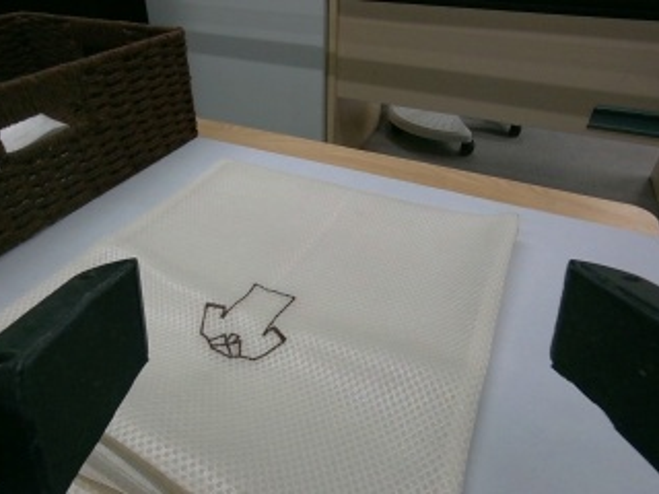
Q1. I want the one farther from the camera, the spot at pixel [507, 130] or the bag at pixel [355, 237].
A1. the spot at pixel [507, 130]

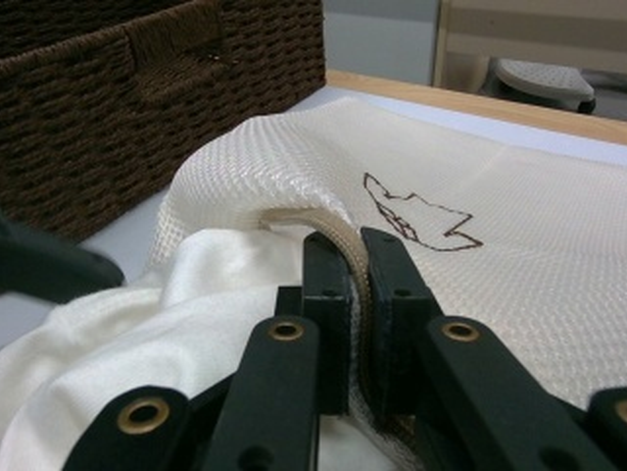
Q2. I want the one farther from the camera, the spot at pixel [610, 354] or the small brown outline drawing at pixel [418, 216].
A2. the small brown outline drawing at pixel [418, 216]

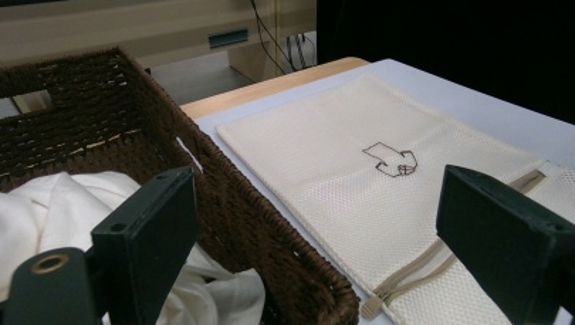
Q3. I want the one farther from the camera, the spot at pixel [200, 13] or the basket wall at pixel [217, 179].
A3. the spot at pixel [200, 13]

